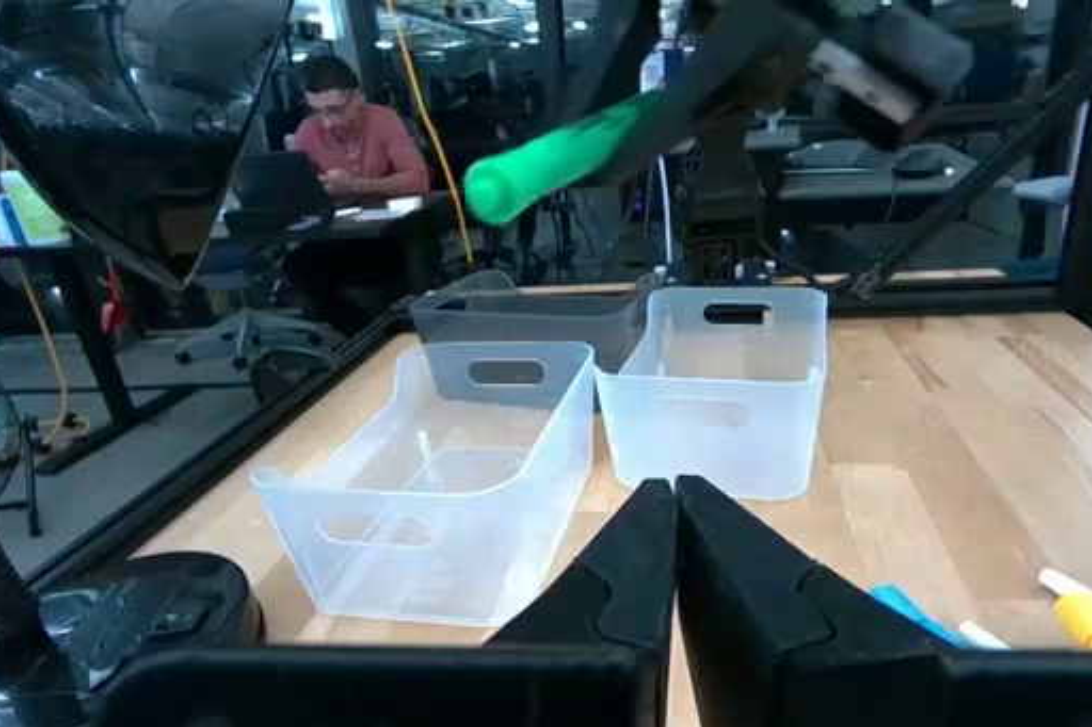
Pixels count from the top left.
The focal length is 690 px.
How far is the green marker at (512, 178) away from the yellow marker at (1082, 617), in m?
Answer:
roughly 0.293 meters
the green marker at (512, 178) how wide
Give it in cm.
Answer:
About 1.7 centimeters, judging by the image.
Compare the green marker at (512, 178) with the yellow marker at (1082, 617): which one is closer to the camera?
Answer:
Should be the green marker.
